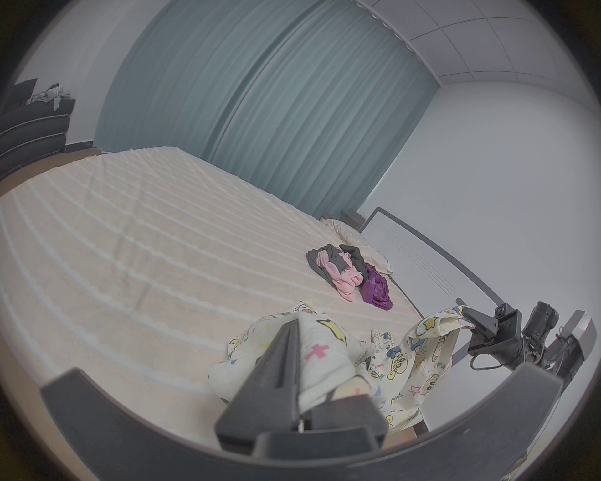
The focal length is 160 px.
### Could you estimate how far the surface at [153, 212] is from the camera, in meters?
0.376 meters

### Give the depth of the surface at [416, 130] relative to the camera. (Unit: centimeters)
146.5 centimeters

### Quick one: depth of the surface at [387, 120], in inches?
56.3 inches

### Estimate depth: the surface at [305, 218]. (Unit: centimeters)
128.5 centimeters

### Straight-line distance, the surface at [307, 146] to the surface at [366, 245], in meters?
1.092 meters

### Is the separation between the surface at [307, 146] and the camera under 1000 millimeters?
No

